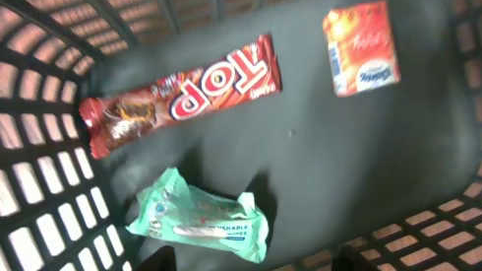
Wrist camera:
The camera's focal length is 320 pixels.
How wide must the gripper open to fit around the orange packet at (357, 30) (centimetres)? I'd put it at 6cm.
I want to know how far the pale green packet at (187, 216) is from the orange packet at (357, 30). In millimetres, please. That's roughly 215mm.
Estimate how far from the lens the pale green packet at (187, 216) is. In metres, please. It's 0.26m away.
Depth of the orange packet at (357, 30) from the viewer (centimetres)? About 28cm.
